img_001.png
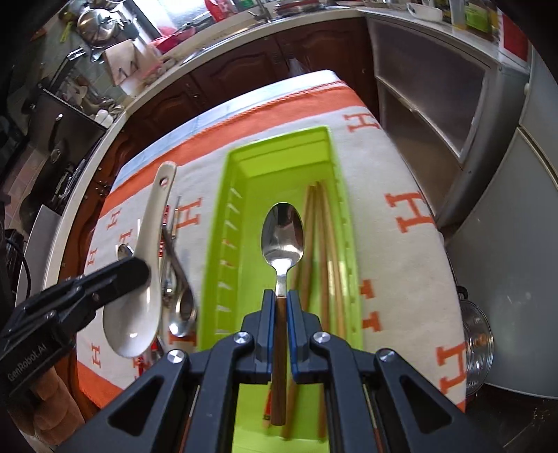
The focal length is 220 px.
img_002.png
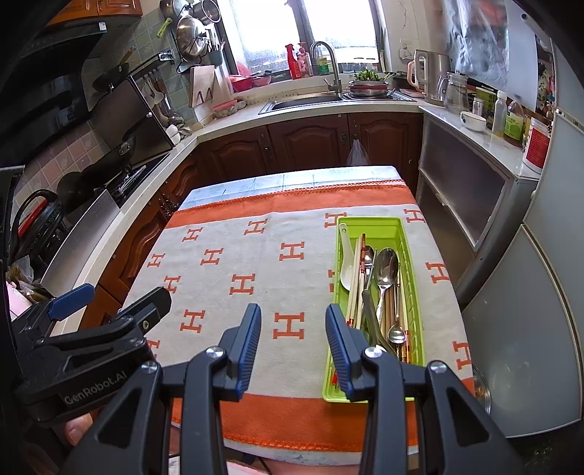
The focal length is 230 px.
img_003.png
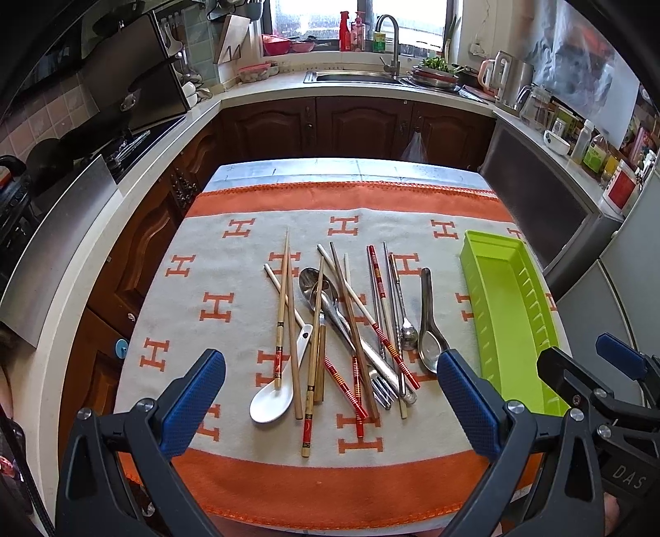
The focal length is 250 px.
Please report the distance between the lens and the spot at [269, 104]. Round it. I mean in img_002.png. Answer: About 108 centimeters
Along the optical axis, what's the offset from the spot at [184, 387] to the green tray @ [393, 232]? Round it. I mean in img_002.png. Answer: About 33 centimeters
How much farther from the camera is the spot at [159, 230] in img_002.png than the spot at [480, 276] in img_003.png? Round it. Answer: 41 centimeters
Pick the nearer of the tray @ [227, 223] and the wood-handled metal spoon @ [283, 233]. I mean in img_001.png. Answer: The wood-handled metal spoon
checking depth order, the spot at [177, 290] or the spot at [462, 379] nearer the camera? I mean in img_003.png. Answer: The spot at [462, 379]
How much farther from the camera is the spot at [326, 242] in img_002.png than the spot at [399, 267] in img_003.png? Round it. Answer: 7 centimeters
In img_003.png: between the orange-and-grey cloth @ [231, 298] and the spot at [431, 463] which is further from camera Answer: The orange-and-grey cloth @ [231, 298]
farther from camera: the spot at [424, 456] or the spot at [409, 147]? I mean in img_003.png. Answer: The spot at [409, 147]
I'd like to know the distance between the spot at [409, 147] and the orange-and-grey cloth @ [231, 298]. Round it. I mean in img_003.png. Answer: About 91 centimeters
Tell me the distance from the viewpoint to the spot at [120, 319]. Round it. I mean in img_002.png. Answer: About 9 centimeters
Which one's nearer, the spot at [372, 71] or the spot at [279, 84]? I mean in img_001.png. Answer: The spot at [279, 84]
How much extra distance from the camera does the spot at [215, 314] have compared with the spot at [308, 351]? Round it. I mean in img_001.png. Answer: About 9 centimeters
